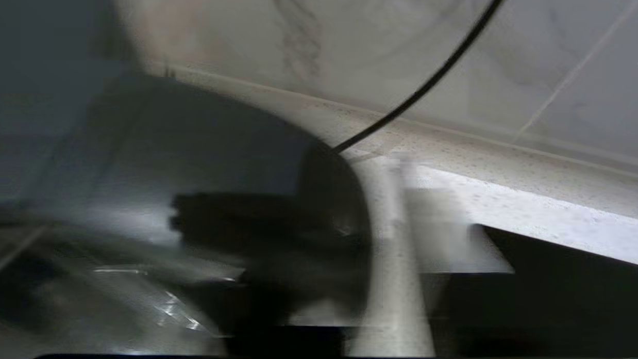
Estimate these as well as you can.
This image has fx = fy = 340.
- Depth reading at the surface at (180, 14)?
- That's 27.7 cm.
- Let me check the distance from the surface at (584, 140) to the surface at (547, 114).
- Straight line: 4.9 cm.
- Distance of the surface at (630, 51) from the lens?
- Approximately 22.8 cm.
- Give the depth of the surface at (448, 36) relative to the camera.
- 24.6 cm.
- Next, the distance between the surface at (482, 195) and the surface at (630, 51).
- Close to 15.2 cm.
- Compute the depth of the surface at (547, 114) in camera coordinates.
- Roughly 28.2 cm from the viewpoint.
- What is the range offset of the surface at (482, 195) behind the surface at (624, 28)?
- Roughly 11.1 cm.
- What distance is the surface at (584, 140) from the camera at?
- 29.5 cm from the camera.
